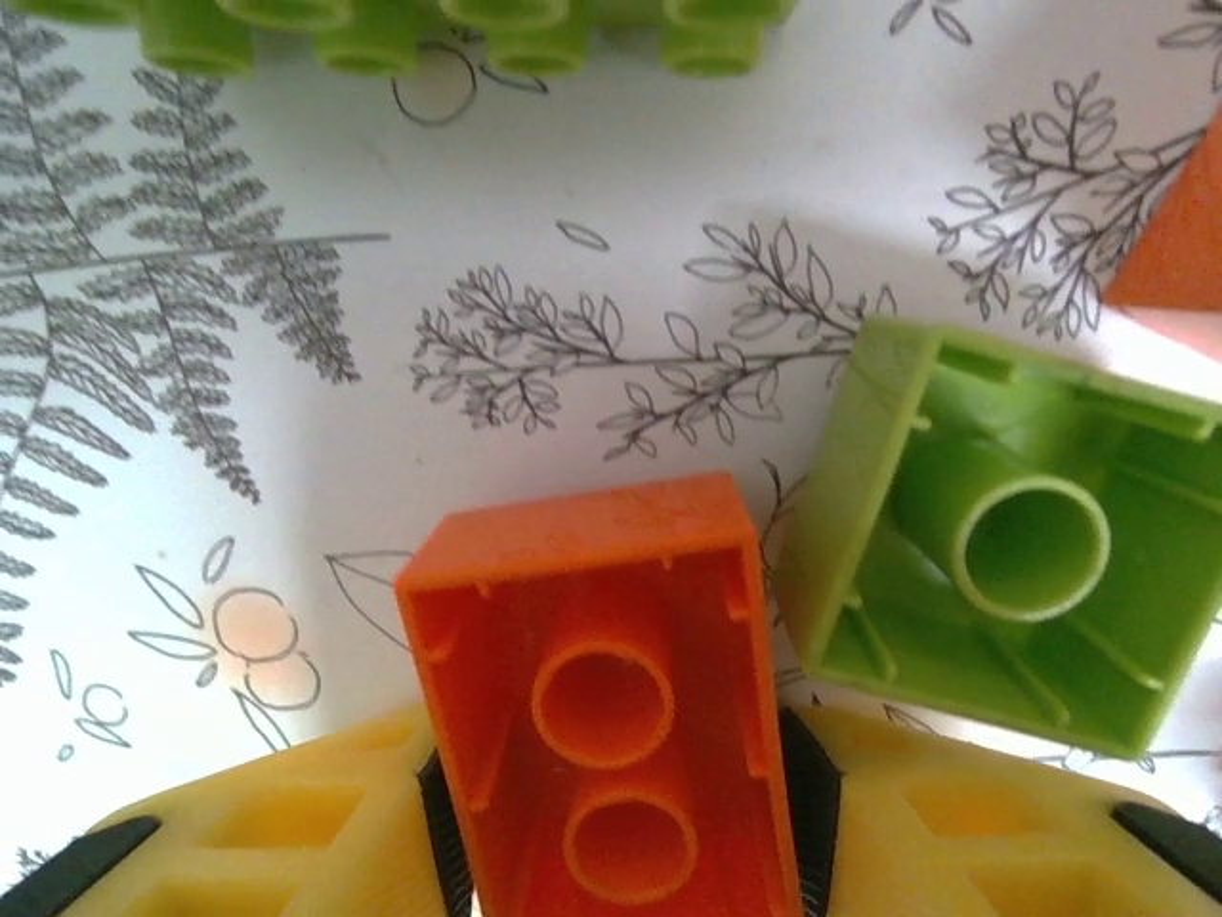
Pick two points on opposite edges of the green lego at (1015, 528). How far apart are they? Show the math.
Physical size ≈ 3.1 cm
Endpoints: (960, 713), (1066, 360)
Size in the image = √((1066 − 960)² + (713 − 360)²) = 369 px
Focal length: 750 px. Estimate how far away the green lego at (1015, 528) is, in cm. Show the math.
Distance = focal length × physical size / size in the image = 750 × 3.1 / 369 = 6.3 cm
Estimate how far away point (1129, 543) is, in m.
0.070
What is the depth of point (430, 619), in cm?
6.8
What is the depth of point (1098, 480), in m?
0.076
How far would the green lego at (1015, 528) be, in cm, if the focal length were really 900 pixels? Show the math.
Distance = focal length × physical size / size in the image = 900 × 3.1 / 369 = 7.6 cm
